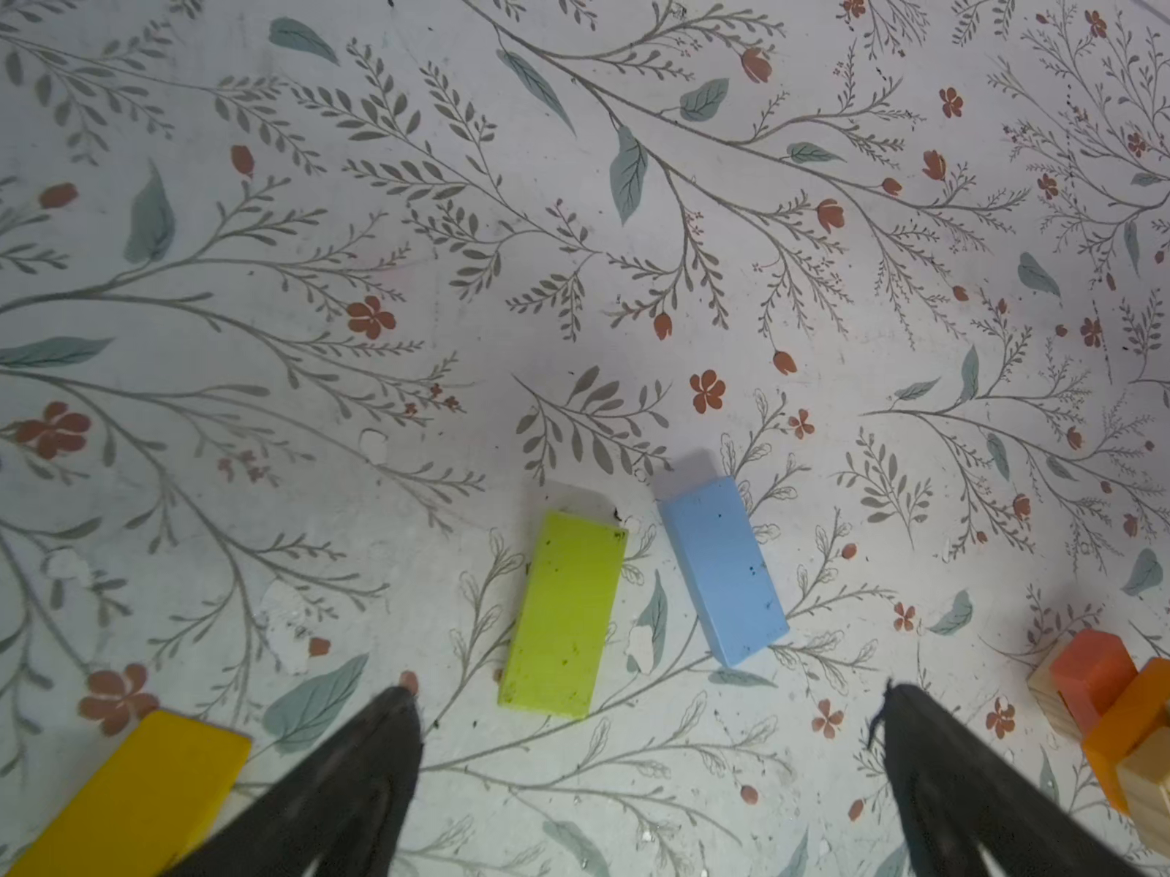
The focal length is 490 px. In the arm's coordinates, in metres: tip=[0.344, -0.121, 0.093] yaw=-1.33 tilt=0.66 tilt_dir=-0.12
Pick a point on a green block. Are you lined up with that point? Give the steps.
Green block: pixel (561, 614)
Spot straight below the gripper: (592, 627)
Offset right in the picture ~ -0.010 m
Offset up in the picture ~ 0.005 m
Picture right, in the arm's axes = (cos(yaw), sin(yaw)) = (cos(-1.33), sin(-1.33)) = (0.238, -0.971)
Picture up, in the arm's axes = (-sin(yaw), cos(yaw)) = (0.971, 0.238)
Move = offset right * picture right + offset up * picture up = -0.010 * (0.238, -0.971) + 0.005 * (0.971, 0.238) = (0.002, 0.011) m
Target = tip + move = (0.344, -0.121) + (0.002, 0.011) = (0.346, -0.110) m
Distance to move = sqrt(0.002**2 + 0.011**2) = 0.011 m
Lined up (within 0.02 m)? 0.011 < 0.02, so yes
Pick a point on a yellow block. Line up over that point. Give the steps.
Yellow block: pixel (141, 790)
Spot straight below the gripper: (592, 627)
Offset right in the picture ~ -0.121 m
Offset up in the picture ~ -0.032 m
Picture right, in the arm's axes = (cos(yaw), sin(yaw)) = (cos(-1.33), sin(-1.33)) = (0.238, -0.971)
Picture up, in the arm's axes = (-sin(yaw), cos(yaw)) = (0.971, 0.238)
Move = offset right * picture right + offset up * picture up = -0.121 * (0.238, -0.971) + (-0.032) * (0.971, 0.238) = (-0.060, 0.110) m
Target = tip + move = (0.344, -0.121) + (-0.060, 0.110) = (0.284, -0.011) m
Distance to move = sqrt((-0.060)**2 + 0.110**2) = 0.125 m
Lined up before the move (within 0.02 m)? 0.125 >= 0.02, so no
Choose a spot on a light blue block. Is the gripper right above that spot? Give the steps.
Light blue block: pixel (722, 568)
Spot straight below the gripper: (592, 627)
Offset right in the picture ~ 0.048 m
Offset up in the picture ~ 0.017 m
Picture right, in the arm's axes = (cos(yaw), sin(yaw)) = (cos(-1.33), sin(-1.33)) = (0.238, -0.971)
Picture up, in the arm's axes = (-sin(yaw), cos(yaw)) = (0.971, 0.238)
Move = offset right * picture right + offset up * picture up = 0.048 * (0.238, -0.971) + 0.017 * (0.971, 0.238) = (0.028, -0.043) m
Target = tip + move = (0.344, -0.121) + (0.028, -0.043) = (0.372, -0.164) m
Distance to move = sqrt(0.028**2 + (-0.043)**2) = 0.051 m
Lined up (within 0.02 m)? 0.051 >= 0.02, so no
